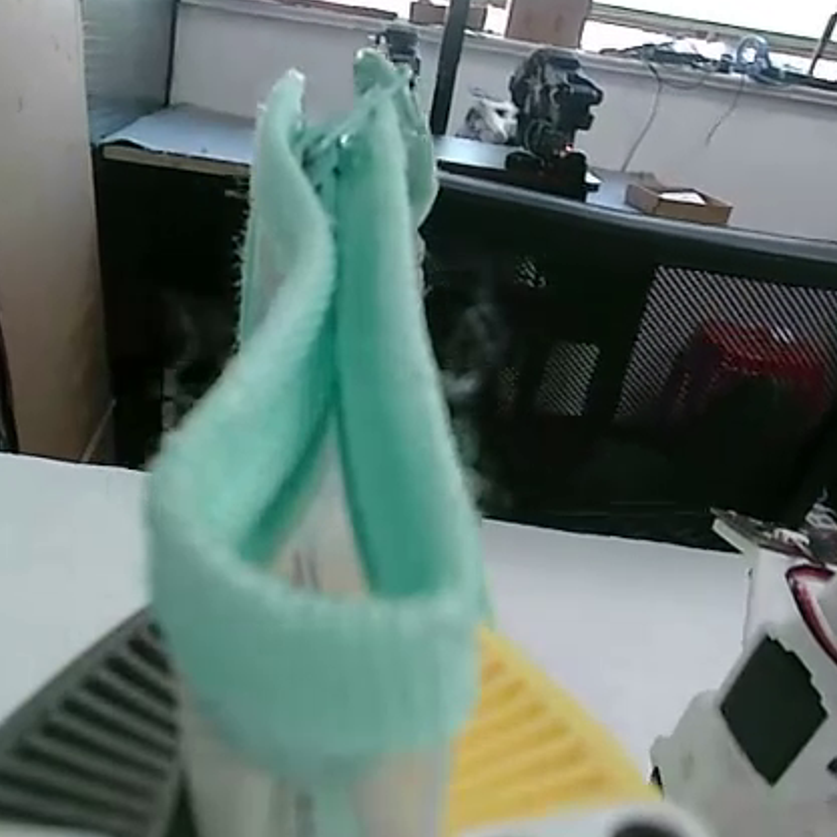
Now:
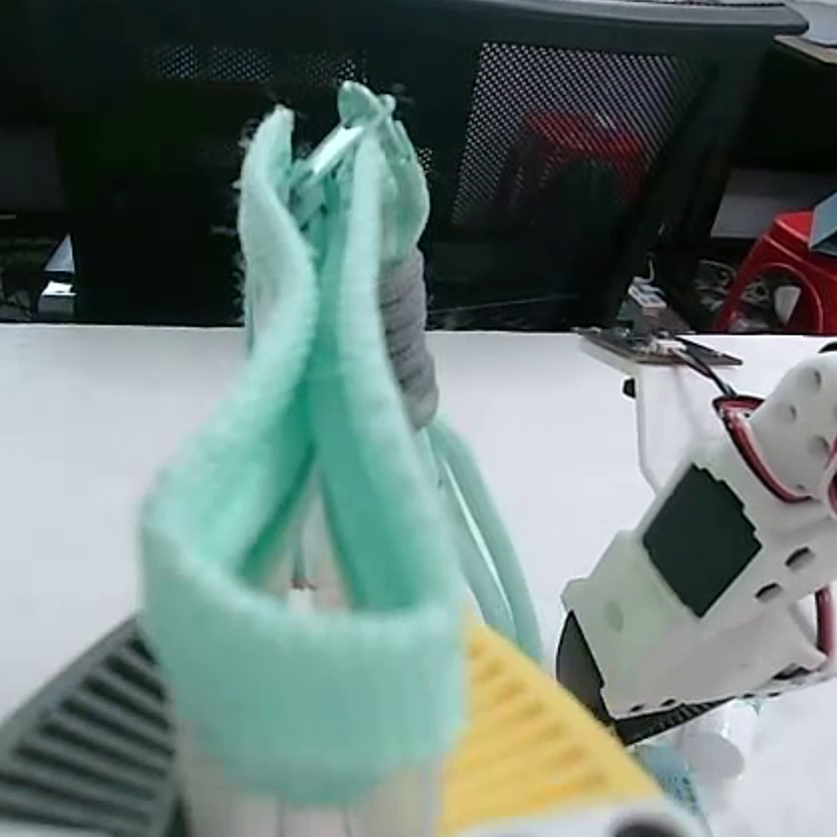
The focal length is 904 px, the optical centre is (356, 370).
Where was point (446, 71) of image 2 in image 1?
[622, 283]
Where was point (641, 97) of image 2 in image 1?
[821, 322]
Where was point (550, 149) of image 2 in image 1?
[723, 364]
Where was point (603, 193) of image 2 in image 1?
[777, 412]
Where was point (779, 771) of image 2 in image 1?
out of view
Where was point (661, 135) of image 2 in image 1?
out of view
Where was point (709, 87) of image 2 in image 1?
out of view
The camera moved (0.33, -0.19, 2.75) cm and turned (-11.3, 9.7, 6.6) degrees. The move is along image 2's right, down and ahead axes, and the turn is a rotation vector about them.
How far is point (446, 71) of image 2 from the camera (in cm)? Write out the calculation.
In image 1: (622, 283)
Lens distortion: small
Without the rotation = (622, 283) rotated by (11.3, -9.7, -6.6) degrees = (448, 81)
Shift in y = 81 - 71 = 10 px
Pixels from centre = 81 - 370 = -289 px
Depth = (focal length × move down - pixels from centre × move ahead) / shift = (904 × (-0.19) - (-289) × 2.75) / 10 = (-171.76 - (-794.75)) / 10 = 622.99 / 10 = 62.3 cm
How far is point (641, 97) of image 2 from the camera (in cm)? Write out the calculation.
In image 1: (821, 322)
Lens distortion: small
Without the rotation = (821, 322) rotated by (11.3, -9.7, -6.6) degrees = (635, 105)
Shift in y = 105 - 97 = 8 px, too small to triangulate
Depth ≈ 65.8 cm
